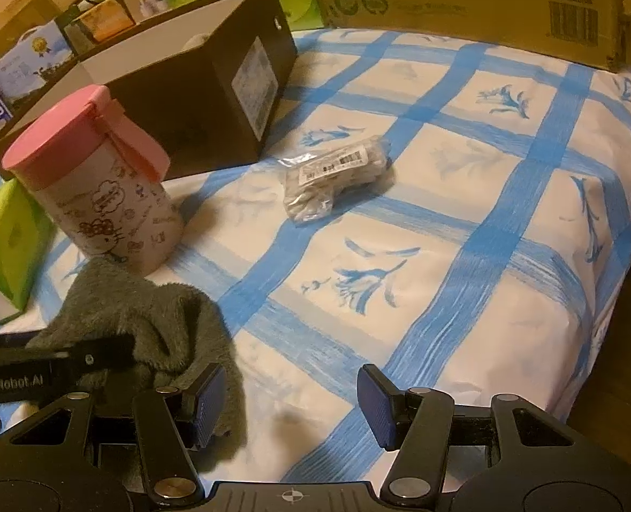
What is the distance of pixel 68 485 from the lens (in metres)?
0.052

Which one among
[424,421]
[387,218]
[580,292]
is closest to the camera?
[424,421]

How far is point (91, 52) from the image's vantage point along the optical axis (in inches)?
19.36

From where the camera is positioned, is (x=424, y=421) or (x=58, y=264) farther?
(x=58, y=264)

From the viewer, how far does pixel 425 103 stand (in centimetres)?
33.6

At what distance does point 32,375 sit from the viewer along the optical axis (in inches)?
5.99

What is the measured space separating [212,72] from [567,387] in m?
0.327

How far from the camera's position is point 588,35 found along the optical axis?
0.294 m

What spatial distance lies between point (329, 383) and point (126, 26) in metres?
0.871

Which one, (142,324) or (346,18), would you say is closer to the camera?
(142,324)

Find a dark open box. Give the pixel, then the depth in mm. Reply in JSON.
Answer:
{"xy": [185, 88], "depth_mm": 285}

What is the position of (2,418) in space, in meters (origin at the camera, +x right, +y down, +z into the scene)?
(-0.259, 0.133, 0.236)

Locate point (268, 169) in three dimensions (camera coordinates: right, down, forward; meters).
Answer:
(-0.039, -0.074, 0.334)

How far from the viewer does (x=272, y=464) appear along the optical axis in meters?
0.179

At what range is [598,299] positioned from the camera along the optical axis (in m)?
0.233

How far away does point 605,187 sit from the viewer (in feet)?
0.754

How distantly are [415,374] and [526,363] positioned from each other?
59 millimetres

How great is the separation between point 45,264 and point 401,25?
51.3 centimetres
